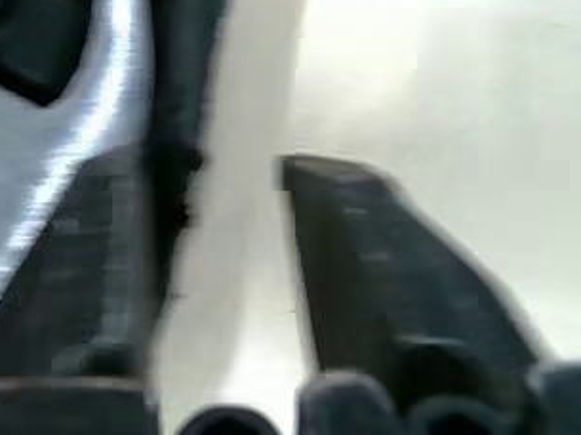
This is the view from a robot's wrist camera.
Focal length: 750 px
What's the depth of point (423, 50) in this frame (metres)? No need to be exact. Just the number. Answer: 0.15
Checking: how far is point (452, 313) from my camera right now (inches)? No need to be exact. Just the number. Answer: 3
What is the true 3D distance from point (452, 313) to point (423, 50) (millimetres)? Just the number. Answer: 86
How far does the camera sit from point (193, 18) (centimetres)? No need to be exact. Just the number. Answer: 13
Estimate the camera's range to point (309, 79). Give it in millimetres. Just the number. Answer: 149
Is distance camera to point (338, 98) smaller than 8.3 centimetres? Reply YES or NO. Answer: NO.
